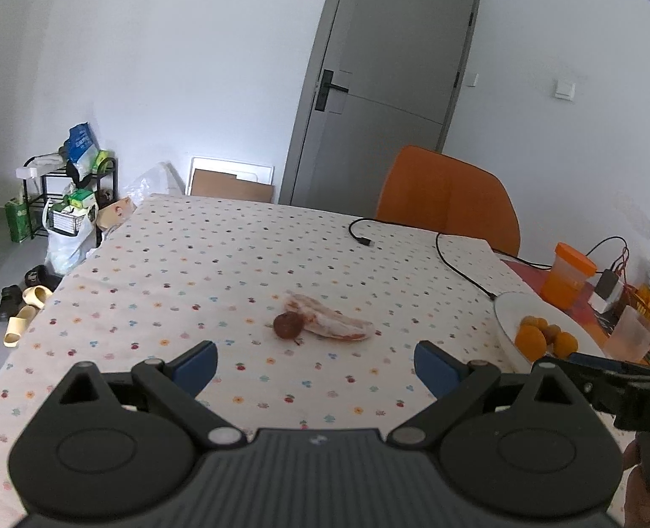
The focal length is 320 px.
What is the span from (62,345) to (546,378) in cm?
30.2

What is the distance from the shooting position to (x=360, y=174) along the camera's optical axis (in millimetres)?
1748

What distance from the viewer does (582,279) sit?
452 millimetres

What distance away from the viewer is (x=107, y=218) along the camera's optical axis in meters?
1.342

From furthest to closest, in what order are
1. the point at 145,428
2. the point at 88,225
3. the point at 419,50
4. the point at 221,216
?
the point at 419,50 > the point at 88,225 > the point at 221,216 > the point at 145,428

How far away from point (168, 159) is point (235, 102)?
1.614ft

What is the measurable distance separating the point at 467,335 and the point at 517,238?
62.7 cm

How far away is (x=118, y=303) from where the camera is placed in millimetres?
246

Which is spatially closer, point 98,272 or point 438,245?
point 98,272

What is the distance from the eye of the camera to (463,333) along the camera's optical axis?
1.103ft

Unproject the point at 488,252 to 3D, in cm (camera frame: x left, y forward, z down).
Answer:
(-35.2, 61.4, -2.5)

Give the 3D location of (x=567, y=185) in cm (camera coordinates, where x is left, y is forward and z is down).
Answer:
(-89.2, 87.7, -29.2)

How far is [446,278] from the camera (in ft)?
1.486

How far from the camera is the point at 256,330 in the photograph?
0.270 meters

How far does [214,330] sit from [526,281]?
1.964 ft

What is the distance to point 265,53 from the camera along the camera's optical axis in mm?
1348

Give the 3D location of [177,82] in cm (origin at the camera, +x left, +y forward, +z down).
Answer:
(77.6, 133.3, -96.8)

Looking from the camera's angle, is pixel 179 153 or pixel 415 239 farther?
pixel 179 153

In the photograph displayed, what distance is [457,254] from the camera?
1.810 feet

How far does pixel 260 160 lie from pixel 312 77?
1.762 ft

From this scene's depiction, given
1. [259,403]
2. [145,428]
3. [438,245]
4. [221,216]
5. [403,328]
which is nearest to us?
[145,428]

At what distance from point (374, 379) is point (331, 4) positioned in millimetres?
1767

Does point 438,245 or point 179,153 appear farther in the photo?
point 179,153
